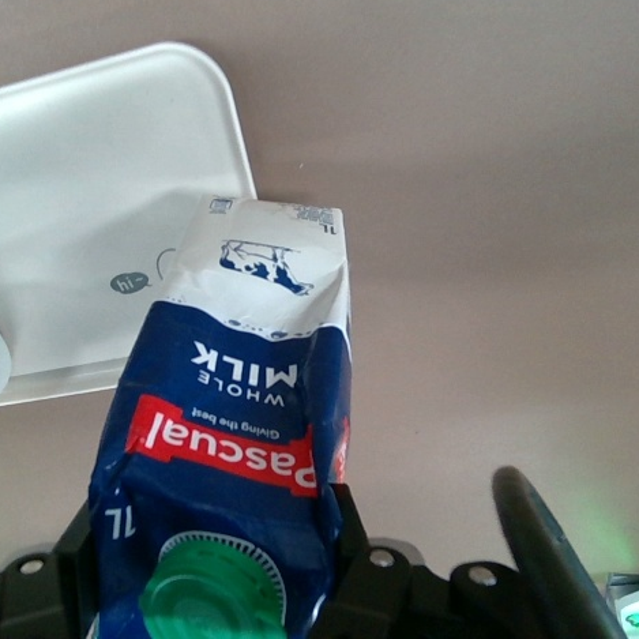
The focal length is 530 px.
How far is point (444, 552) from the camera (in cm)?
52.2
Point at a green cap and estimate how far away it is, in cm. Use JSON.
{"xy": [207, 590], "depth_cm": 11.7}
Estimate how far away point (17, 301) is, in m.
0.39
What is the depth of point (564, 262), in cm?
35.0
